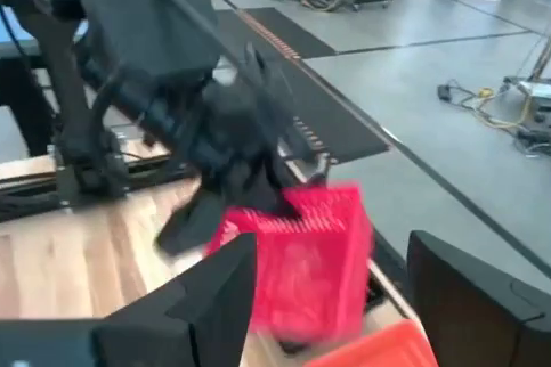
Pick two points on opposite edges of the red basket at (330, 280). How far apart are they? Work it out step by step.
Real span ~ 11.0 cm
Edge pixels: (287, 191), (295, 340)
Span in pixels = sqrt((295 - 287)**2 + (340 - 191)**2) = 149 px
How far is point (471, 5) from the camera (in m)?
5.295
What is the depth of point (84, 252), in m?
0.617
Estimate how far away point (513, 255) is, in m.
1.858
